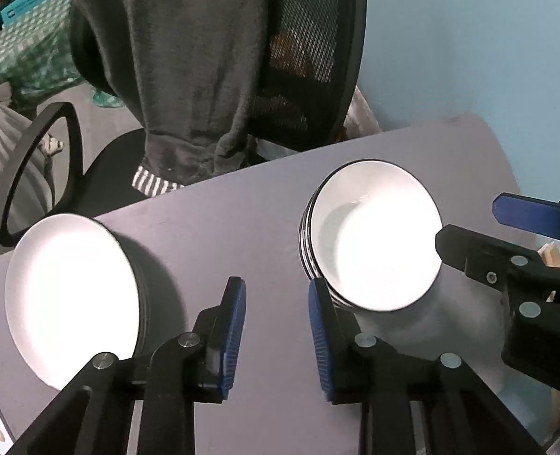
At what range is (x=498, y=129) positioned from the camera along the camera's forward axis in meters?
0.314

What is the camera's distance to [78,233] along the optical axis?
220 millimetres

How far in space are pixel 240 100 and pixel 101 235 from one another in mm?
258

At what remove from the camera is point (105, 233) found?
0.213 m

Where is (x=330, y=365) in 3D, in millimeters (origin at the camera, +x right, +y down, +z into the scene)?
(14, 40, 75)

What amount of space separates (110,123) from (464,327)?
1282 millimetres

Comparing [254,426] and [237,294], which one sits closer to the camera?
[237,294]

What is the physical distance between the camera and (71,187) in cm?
47.0

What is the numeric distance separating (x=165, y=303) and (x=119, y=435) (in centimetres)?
21.0

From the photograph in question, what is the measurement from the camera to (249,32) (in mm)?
273

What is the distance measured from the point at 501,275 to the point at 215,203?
244 mm

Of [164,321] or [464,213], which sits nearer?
[164,321]

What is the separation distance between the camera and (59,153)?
93.6 cm

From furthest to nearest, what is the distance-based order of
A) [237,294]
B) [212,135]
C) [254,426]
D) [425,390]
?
[212,135] > [254,426] > [237,294] > [425,390]

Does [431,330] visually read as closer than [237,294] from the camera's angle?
No

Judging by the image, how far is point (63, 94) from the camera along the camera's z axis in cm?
99.6

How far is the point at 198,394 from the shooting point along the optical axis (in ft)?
0.226

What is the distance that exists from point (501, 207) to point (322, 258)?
145mm

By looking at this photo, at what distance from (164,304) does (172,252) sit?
51mm

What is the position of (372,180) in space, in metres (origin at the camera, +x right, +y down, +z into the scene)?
(0.072, -0.036, 0.216)

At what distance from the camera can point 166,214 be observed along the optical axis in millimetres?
268

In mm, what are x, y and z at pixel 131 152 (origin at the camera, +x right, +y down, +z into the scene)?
(-288, -143, 494)

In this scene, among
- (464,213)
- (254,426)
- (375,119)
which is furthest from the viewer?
(375,119)
